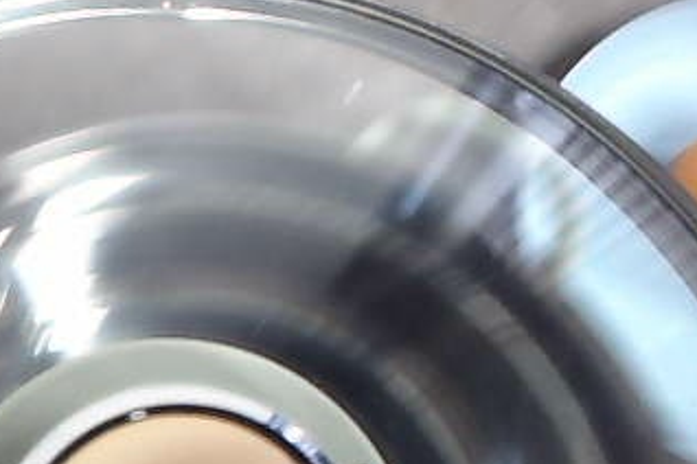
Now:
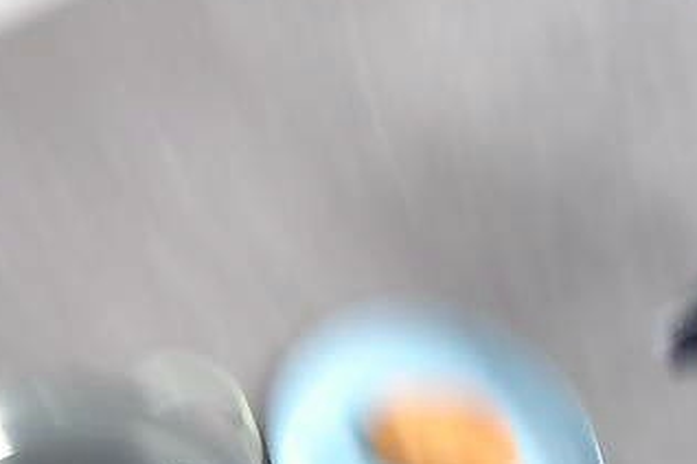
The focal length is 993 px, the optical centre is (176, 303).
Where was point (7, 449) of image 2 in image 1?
[103, 213]
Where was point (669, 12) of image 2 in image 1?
out of view
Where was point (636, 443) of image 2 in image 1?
out of view
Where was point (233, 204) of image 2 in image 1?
out of view
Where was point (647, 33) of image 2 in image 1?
out of view
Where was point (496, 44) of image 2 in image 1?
out of view
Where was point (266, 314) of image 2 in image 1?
out of view
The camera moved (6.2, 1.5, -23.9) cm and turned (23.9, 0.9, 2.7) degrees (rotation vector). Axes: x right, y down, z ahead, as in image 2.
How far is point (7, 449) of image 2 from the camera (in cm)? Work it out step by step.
In image 1: (103, 213)
Lens distortion: small
Without the rotation = (103, 213) rotated by (-23.9, -0.9, -2.7) degrees = (89, 644)
Disparity in y = 644 - 449 = 195 px
Pixels from centre = 644 - 303 = 341 px
Depth = (focal length * move down - pixels from centre * move ahead) / disparity = (993 * 1.5 - 341 * (-23.9)) / 195 = (1489.5 - (-8149.9)) / 195 = 9639.4 / 195 = 49.4 cm
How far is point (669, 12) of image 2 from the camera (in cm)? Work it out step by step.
In image 1: out of view, so can't triangulate
Estimated depth ~ 91.5 cm
